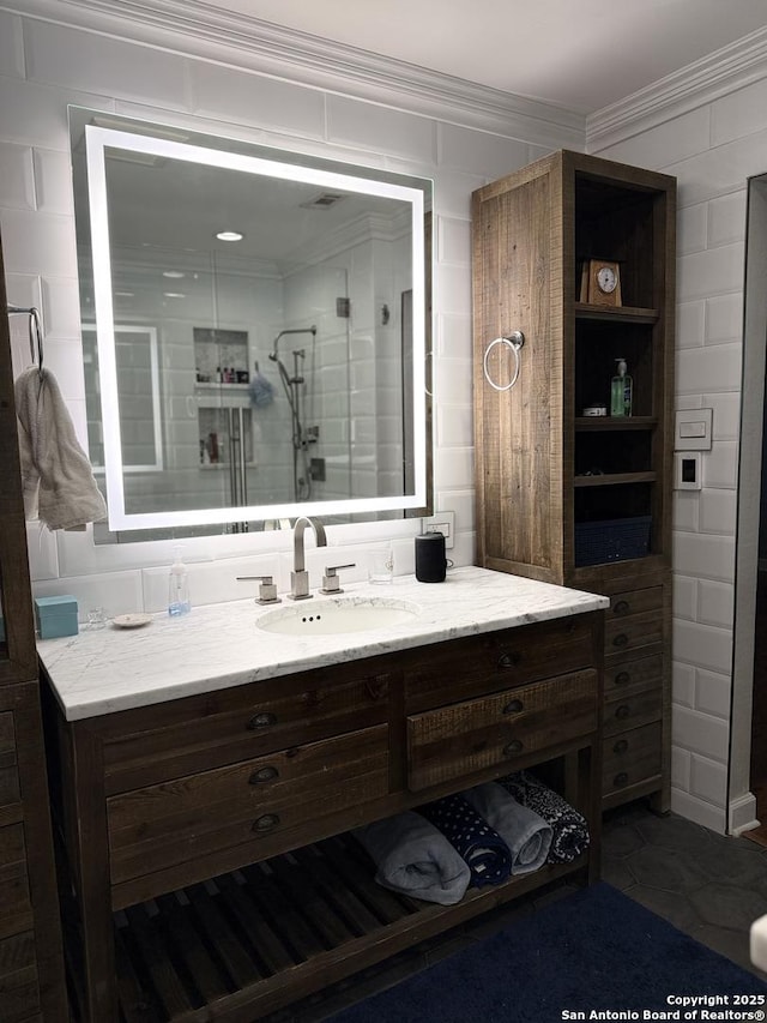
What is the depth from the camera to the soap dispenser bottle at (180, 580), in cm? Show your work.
Opposite edges: (178, 550), (178, 617)
True size parallel to the image plane ≈ 18.1 cm
Size in pixels = 617 - 550 = 67 px
Focal length ≈ 730 px
Depth = focal length * true size / size in pixels = 730 * 18.1 / 67 = 197.2 cm
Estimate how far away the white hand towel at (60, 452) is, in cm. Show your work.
Opposite edges: (21, 372), (82, 529)
True size parallel to the image plane ≈ 38.3 cm
Size in pixels = sqrt((82 - 21)^2 + (529 - 372)^2) = 168 px
Depth = focal length * true size / size in pixels = 730 * 38.3 / 168 = 166.4 cm
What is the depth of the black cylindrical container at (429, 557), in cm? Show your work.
Opposite edges: (430, 531), (430, 583)
True size parallel to the image plane ≈ 16.7 cm
Size in pixels = 583 - 531 = 52 px
Depth = focal length * true size / size in pixels = 730 * 16.7 / 52 = 234.4 cm
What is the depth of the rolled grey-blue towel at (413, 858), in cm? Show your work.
Opposite edges: (381, 820), (452, 905)
True size parallel to the image plane ≈ 29.9 cm
Size in pixels = sqrt((452 - 381)^2 + (905 - 820)^2) = 111 px
Depth = focal length * true size / size in pixels = 730 * 29.9 / 111 = 196.6 cm
